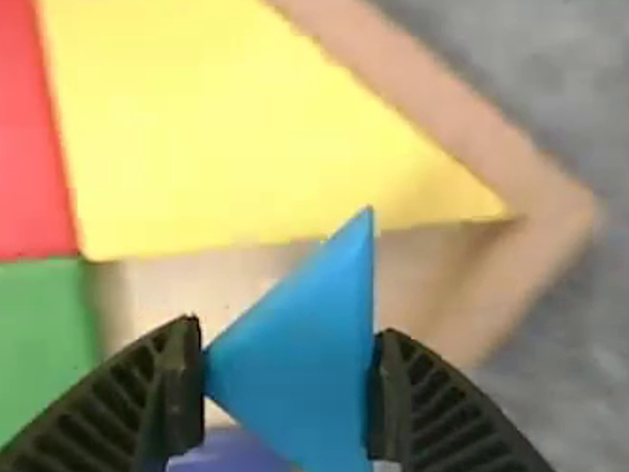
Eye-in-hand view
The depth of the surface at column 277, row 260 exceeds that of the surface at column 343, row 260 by 3.6 cm.
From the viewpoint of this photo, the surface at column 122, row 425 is 10.5 cm away.
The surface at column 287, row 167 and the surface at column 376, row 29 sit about 2.6 cm from each other.
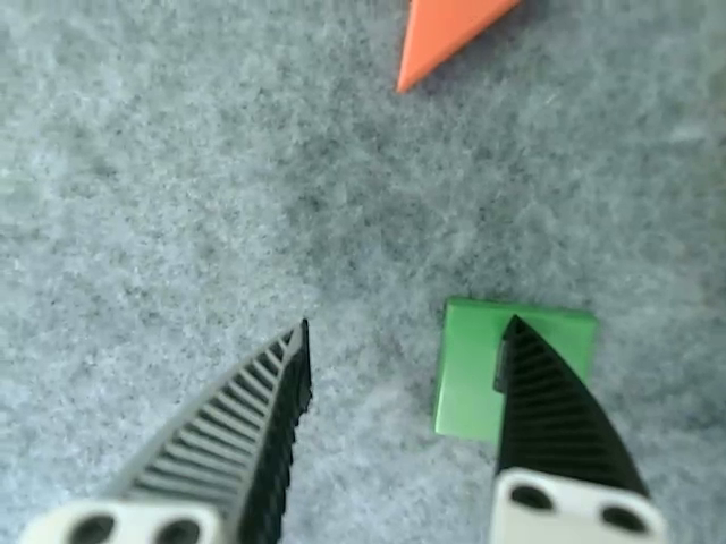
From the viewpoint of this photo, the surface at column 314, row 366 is 13.5 cm away.
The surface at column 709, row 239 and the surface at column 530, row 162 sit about 4.4 cm from each other.
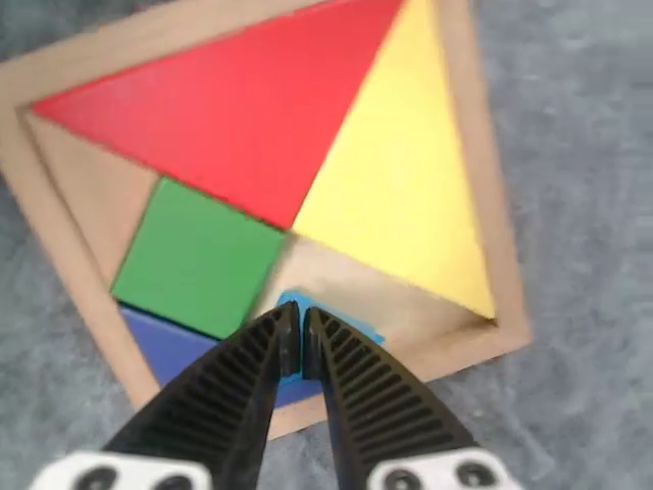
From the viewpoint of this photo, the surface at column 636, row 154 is 14.4 cm away.
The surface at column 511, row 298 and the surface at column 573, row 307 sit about 2.5 cm from each other.
